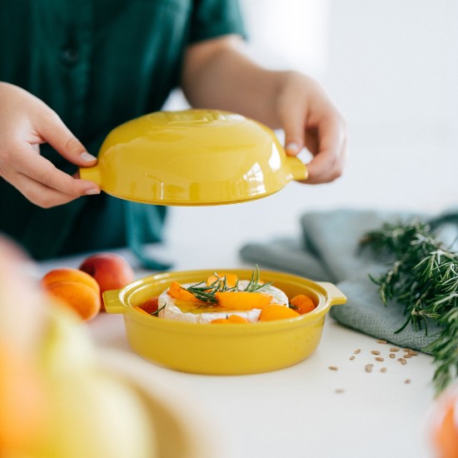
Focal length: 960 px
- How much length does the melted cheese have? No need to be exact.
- ~10cm
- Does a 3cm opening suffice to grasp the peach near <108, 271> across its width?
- no
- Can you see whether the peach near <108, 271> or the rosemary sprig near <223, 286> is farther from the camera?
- the peach
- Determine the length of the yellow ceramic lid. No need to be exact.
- ~19cm
